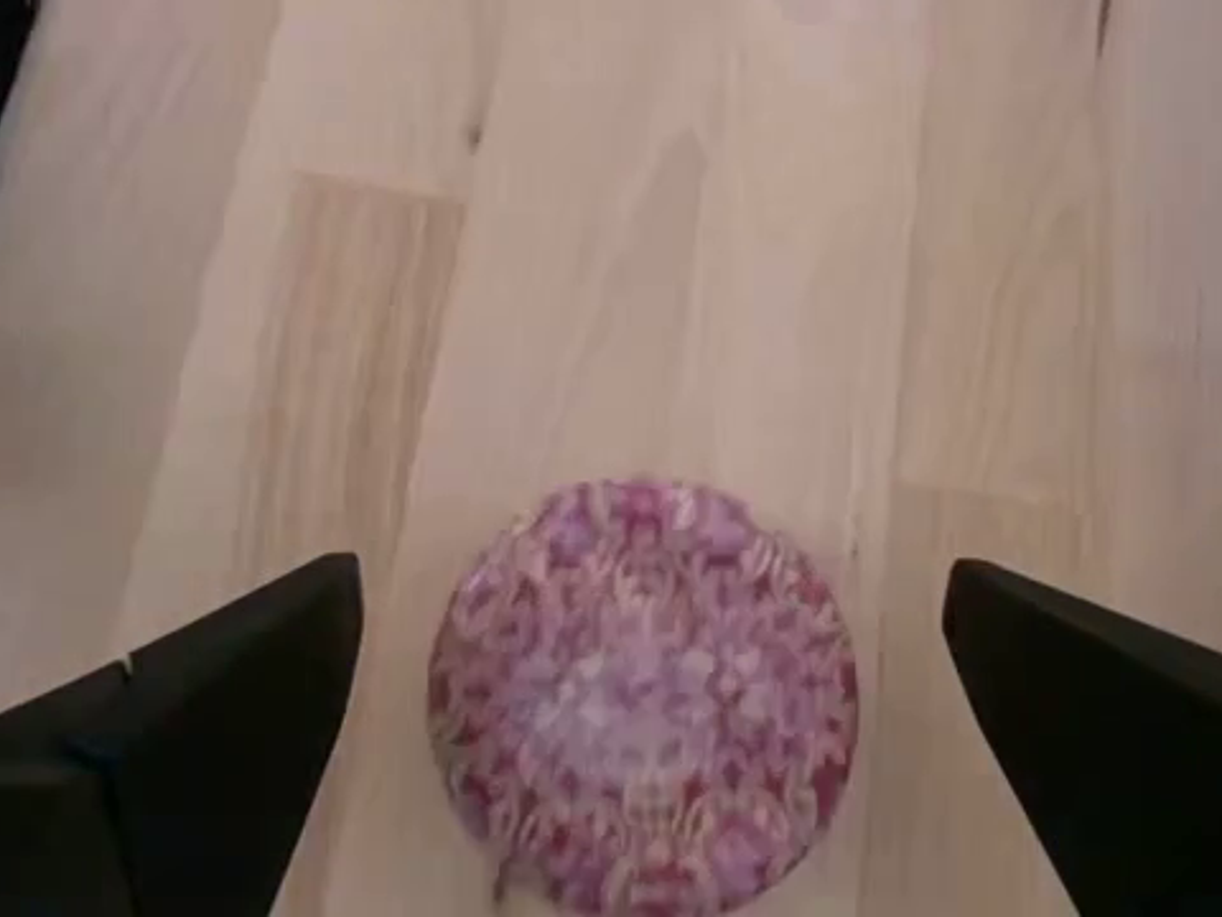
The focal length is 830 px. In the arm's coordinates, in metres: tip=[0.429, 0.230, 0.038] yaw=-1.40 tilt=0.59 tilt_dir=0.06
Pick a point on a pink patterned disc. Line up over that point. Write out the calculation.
Pink patterned disc: at (645, 678)
Going straight down, the gripper lands at: (659, 601)
Offset right in the image ≈ -0.002 m
Offset up in the image ≈ -0.011 m
Image right, in the arm's axes = (cos(yaw), sin(yaw)) = (cos(-1.40), sin(-1.40)) = (0.170, -0.985)
Image up, in the arm's axes = (-sin(yaw), cos(yaw)) = (0.985, 0.170)
Move = offset right × image right + offset up × image up = -0.002 × (0.170, -0.985) + (-0.011) × (0.985, 0.170) = (-0.011, 0.000) m
New position = tip + move = (0.429, 0.230) + (-0.011, 0.000) = (0.418, 0.230) m
Length of the move = √((-0.011)² + 0.000²) = 0.011 m
Lined up before the move (within 0.02 m)? 0.011 < 0.02, so yes
